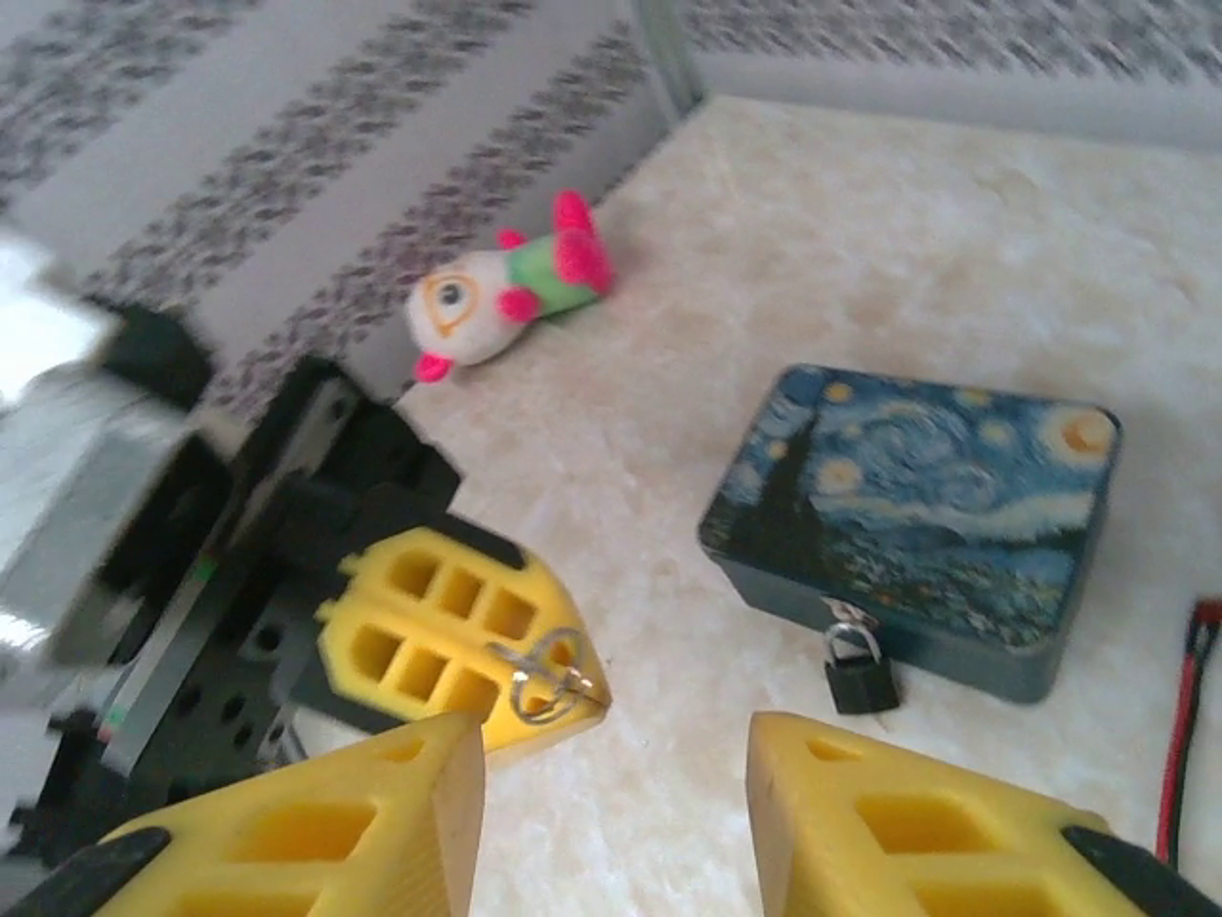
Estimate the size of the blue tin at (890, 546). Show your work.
True size: about 17.8 cm
Opposite edges: (698, 521), (1085, 573)
Size in the image = sqrt((1085 - 698)^2 + (573 - 521)^2) = 390 px
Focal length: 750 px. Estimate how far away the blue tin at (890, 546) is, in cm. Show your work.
Distance = focal length * true size / size in the image = 750 * 17.8 / 390 = 34.2 cm
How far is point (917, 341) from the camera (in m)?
0.506
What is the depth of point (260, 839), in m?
0.067
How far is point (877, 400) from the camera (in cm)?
40.1
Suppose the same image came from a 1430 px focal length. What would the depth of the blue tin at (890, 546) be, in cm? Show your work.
Distance = focal length * true size / size in the image = 1430 * 17.8 / 390 = 65.3 cm
